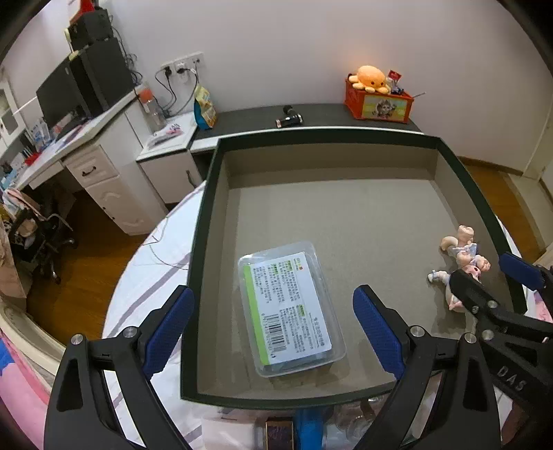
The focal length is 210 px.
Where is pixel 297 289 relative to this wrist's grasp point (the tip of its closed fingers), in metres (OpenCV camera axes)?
(0.017, 0.006, 0.005)

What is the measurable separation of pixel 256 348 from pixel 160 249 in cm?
15.1

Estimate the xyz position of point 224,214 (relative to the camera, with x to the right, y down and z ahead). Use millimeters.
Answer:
(-47, -13, 211)

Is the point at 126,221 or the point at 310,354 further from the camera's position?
the point at 126,221

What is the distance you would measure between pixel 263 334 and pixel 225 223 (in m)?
0.120

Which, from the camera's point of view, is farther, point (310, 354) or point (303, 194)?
point (303, 194)

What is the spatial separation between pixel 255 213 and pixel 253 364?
0.141m

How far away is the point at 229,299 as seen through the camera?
168mm

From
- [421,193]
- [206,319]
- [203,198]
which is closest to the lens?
[206,319]

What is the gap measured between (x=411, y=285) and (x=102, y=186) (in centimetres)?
115.2

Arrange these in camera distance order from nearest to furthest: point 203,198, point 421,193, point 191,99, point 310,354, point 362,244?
1. point 310,354
2. point 203,198
3. point 362,244
4. point 421,193
5. point 191,99

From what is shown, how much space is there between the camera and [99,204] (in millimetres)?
865

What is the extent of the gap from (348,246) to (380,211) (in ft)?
0.192

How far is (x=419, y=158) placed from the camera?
216mm

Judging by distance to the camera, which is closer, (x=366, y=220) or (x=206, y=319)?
(x=206, y=319)

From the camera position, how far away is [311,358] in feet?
0.361

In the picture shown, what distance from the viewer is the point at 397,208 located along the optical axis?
0.665 ft

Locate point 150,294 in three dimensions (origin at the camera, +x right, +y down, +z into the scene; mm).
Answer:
(-118, 65, 177)

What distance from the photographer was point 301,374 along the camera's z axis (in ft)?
0.420

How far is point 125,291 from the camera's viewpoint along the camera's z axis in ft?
0.593

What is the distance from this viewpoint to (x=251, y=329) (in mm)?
125

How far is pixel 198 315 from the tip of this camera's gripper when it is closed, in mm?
53

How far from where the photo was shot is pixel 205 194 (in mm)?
165

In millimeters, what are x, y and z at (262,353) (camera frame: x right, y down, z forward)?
(-5, 77, 115)

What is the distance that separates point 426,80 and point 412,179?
1.254 m

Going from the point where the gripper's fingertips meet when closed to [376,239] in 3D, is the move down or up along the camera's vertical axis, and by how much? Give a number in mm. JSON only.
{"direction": "up", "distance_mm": 24}

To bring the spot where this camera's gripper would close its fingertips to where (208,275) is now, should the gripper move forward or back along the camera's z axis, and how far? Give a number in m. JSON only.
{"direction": "forward", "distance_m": 0.023}
